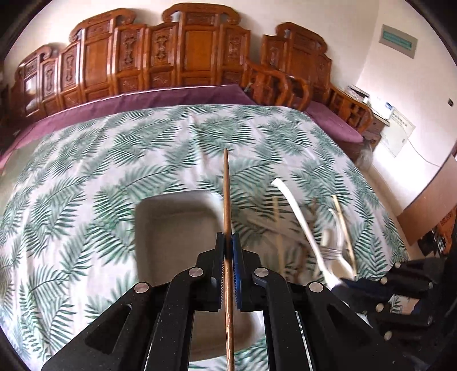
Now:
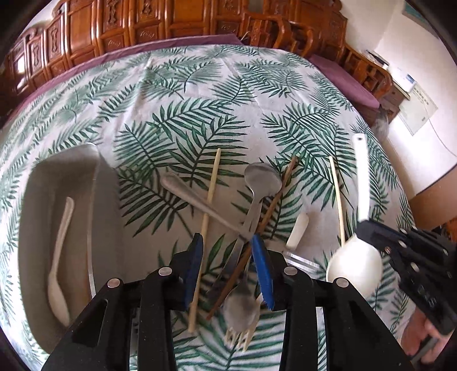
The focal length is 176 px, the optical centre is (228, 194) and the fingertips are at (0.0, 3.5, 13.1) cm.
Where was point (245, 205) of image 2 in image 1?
[296, 228]
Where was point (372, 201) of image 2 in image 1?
[362, 218]
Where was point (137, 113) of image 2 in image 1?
[206, 167]
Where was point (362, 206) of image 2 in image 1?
[356, 220]
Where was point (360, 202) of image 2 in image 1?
[355, 218]
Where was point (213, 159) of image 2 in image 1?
[272, 203]
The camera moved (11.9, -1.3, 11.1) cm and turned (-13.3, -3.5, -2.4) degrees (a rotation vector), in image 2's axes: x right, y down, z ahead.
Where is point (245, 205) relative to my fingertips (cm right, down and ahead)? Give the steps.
Match in image 1: (296, 228)
Lens distortion: too large to triangulate
Depth ≈ 17.7 cm
Right of the camera = (x - centre x) × depth / focal length = (245 - 228) × 17.7 / 176 = 1.7 cm
Down from the camera = (y - centre y) × depth / focal length = (205 - 194) × 17.7 / 176 = 1.1 cm
From the fingertips = (right, down, depth) - fingertips = (1.7, 1.1, 17.7) - (0.0, 3.5, 13.1) = (1.7, -2.4, 4.6) cm
Would the fingertips close on that exact spot? no
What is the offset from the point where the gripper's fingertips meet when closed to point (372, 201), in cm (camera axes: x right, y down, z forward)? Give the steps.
Match in image 1: (362, 218)
Lens distortion: too large to triangulate
Depth ≈ 20.4 cm
Right of the camera ≈ 22.2 cm
Down from the camera ≈ 1.0 cm
From the fingertips = (right, down, depth) - fingertips = (22.2, 1.0, 20.4) - (0.0, 3.5, 13.1) = (22.2, -2.5, 7.3) cm
Would the fingertips close on that exact spot? no
